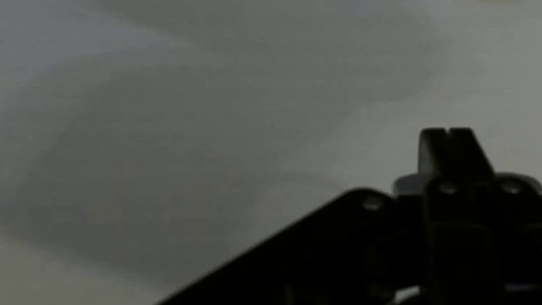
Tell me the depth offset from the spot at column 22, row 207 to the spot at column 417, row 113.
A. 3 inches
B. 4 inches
A. 3 inches

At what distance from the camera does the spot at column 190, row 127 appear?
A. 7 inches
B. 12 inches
B. 12 inches

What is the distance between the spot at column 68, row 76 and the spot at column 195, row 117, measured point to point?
3 inches.

